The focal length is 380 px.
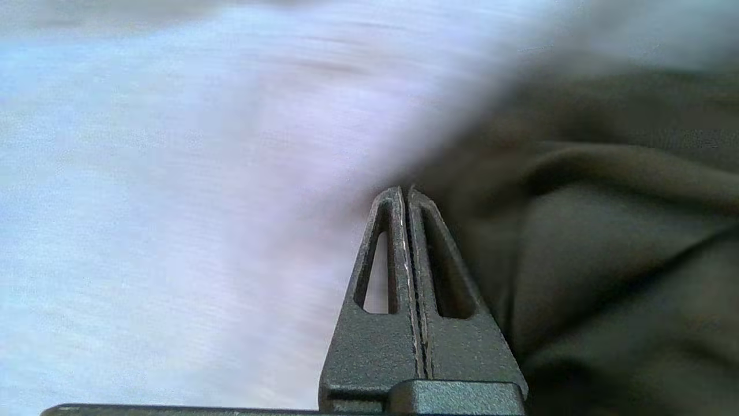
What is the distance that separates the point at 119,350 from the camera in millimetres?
151

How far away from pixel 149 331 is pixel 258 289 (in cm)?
4.9

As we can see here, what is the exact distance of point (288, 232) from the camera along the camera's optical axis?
0.14 m

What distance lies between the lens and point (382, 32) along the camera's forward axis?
0.14 meters

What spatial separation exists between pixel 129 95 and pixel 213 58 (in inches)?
1.43

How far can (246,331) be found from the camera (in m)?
0.15

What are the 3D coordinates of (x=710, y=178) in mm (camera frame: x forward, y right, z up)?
(123, 112, 12)

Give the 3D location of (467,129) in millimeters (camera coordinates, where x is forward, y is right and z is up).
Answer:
(137, 35, 31)

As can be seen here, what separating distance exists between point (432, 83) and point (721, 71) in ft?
0.32

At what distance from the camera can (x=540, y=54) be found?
0.440 feet

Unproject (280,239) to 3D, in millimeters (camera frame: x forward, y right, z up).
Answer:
(145, -35, -10)

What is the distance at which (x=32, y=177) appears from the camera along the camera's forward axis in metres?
0.15

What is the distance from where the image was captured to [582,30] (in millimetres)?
133

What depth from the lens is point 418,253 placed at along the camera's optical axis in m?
0.10

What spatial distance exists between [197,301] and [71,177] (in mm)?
71

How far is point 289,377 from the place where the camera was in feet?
0.48

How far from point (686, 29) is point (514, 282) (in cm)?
10.5

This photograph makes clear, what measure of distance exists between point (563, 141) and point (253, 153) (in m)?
0.11
